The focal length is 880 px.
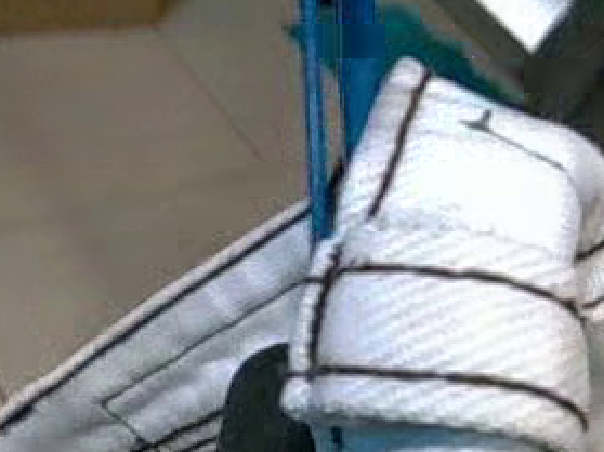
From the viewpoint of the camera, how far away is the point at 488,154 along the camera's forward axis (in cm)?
6.5

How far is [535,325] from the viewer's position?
56 millimetres

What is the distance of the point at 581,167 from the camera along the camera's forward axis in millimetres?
65

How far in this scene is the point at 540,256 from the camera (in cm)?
5.9

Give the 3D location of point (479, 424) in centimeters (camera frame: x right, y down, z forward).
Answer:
(1.1, 1.2, 5.3)

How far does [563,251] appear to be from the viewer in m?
0.060

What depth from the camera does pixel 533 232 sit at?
60 mm

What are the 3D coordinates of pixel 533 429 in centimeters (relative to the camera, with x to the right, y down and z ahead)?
(1.4, 1.2, 5.3)

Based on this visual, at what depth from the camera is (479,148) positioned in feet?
0.217

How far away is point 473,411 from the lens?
5.3cm

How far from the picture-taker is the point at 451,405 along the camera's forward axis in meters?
0.054
